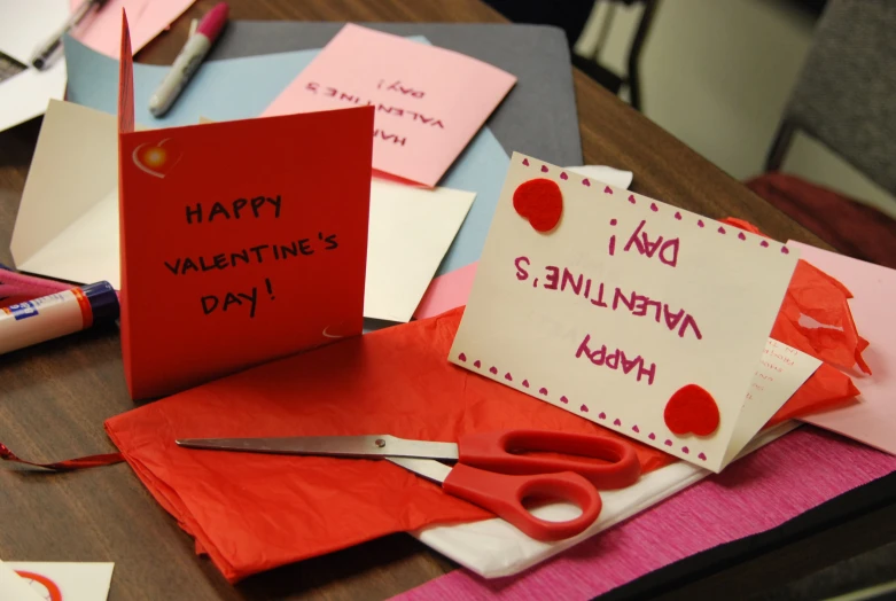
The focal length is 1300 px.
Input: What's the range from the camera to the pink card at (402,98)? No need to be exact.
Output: 0.77 m
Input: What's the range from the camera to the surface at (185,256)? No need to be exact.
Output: 0.55 m
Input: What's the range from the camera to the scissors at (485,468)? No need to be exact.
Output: 0.55 m
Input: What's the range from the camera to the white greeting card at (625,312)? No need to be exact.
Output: 0.58 m
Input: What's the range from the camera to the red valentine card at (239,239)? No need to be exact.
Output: 0.56 m
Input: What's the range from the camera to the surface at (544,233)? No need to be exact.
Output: 0.59 m
